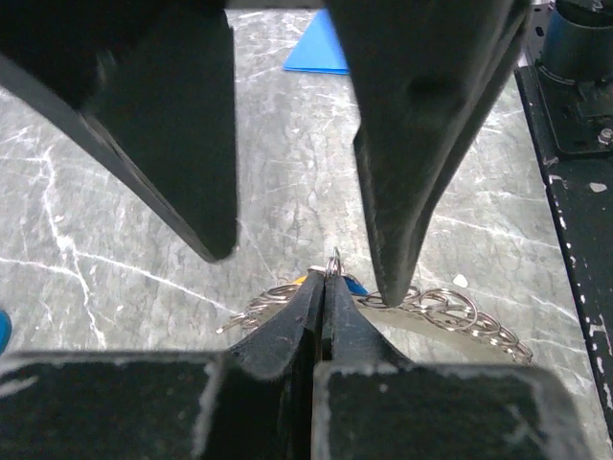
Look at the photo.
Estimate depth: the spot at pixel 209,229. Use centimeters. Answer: ~13.3 centimeters
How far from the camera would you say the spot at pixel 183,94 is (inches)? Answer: ~4.5 inches
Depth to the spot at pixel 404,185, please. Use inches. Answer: ~2.9 inches
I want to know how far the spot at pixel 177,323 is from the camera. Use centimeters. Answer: ~33.3 centimeters
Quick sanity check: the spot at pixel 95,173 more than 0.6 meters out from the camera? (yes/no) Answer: no
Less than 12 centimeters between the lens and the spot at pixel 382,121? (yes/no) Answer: yes
